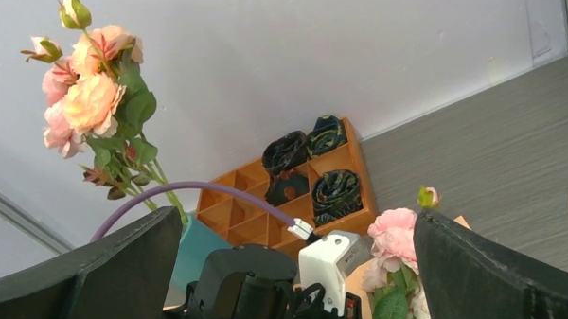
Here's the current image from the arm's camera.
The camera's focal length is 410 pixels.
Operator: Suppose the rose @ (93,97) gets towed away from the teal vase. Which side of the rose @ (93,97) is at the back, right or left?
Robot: Right.
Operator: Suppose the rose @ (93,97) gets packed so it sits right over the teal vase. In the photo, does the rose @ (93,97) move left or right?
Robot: Right.
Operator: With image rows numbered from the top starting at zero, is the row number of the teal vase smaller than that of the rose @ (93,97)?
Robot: No.
